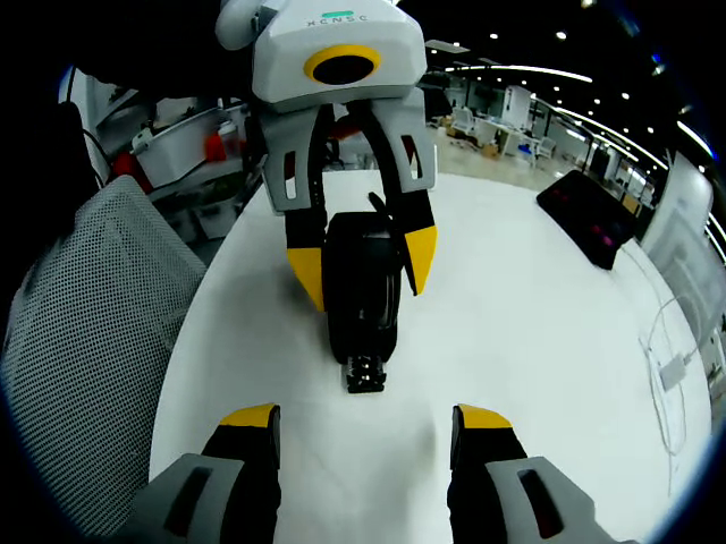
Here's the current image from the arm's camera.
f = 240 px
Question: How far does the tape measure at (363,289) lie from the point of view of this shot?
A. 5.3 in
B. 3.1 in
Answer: A

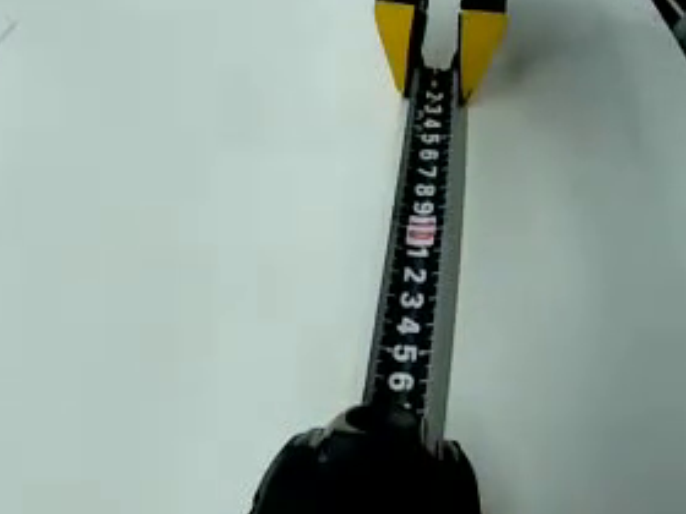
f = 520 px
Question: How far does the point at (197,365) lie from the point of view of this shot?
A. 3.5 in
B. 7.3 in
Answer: B

